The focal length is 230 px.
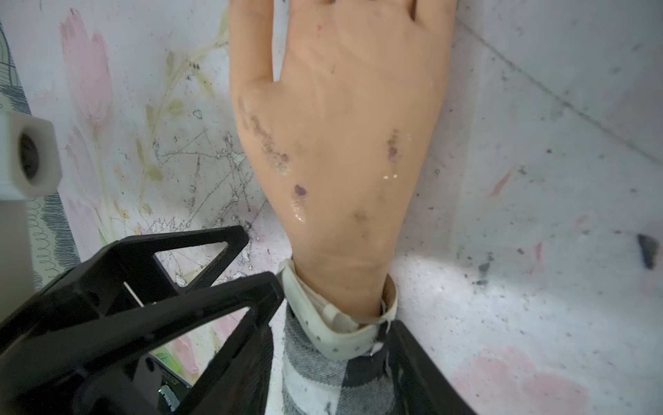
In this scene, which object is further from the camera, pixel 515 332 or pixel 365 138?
pixel 515 332

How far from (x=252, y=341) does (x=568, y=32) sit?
0.487 ft

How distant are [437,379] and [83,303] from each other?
0.15m

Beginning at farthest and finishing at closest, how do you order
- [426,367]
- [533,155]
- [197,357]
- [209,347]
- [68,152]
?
[68,152] > [197,357] > [209,347] > [533,155] > [426,367]

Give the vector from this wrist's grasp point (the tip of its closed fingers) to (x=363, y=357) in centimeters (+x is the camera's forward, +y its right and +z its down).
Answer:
(0.8, 1.5, 1.3)

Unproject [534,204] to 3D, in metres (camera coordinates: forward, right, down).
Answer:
(0.096, 0.085, 0.001)

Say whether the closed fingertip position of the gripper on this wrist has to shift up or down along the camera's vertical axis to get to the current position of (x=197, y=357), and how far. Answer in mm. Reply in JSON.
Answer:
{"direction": "down", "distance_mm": 128}

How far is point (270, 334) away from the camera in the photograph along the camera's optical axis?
93mm

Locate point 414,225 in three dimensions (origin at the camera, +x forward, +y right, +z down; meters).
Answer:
(0.121, 0.045, 0.011)

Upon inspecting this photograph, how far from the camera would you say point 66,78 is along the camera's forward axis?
0.926ft

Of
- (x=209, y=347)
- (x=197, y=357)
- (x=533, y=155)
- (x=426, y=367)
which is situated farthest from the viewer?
(x=197, y=357)

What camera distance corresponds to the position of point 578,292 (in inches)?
3.77

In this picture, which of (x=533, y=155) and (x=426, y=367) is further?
(x=533, y=155)

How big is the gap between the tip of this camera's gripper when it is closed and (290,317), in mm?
24

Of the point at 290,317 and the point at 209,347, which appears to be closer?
the point at 290,317

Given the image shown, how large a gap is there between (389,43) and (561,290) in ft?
0.39

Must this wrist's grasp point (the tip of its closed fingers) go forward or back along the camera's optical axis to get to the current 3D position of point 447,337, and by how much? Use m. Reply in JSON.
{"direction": "forward", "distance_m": 0.032}

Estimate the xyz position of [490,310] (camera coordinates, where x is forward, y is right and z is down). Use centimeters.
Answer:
(11.3, 8.0, 4.9)

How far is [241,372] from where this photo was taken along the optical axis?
0.07 metres

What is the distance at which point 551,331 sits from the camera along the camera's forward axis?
0.10 m

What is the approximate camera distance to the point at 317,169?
0.09 m

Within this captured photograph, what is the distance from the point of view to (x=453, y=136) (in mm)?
104

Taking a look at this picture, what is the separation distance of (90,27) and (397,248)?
344 mm

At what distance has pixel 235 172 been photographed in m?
0.18

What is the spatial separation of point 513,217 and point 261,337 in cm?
11.2

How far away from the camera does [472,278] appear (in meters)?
0.11

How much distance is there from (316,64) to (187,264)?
242 mm
